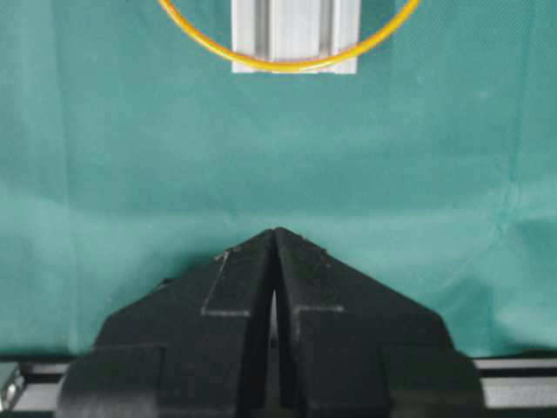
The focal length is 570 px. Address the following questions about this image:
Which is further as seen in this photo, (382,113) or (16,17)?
(382,113)

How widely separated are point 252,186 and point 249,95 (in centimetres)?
5.5

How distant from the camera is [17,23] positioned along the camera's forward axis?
0.928 feet

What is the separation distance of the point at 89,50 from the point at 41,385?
0.726 ft

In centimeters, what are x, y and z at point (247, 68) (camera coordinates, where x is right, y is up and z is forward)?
(-1.4, 7.4, 28.2)

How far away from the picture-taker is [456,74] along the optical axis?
12.37 inches

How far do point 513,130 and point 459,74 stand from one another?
4.7 centimetres

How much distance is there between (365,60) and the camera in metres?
0.311

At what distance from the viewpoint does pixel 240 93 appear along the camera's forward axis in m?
0.315

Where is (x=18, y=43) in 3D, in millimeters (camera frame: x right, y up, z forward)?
(-131, 89, 288)

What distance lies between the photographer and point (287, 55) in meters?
0.282

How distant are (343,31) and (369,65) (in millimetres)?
40

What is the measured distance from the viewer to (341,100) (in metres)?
0.319

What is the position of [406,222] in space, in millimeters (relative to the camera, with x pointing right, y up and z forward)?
(81, -3, 350)

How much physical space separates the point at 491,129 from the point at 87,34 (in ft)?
0.753

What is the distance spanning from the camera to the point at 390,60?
12.24 inches

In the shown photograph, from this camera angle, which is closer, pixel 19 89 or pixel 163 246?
pixel 19 89

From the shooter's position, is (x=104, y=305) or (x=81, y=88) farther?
(x=104, y=305)

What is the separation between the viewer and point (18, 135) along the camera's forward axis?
31.2 cm

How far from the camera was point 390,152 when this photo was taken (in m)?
0.333

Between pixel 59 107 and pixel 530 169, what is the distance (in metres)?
0.273
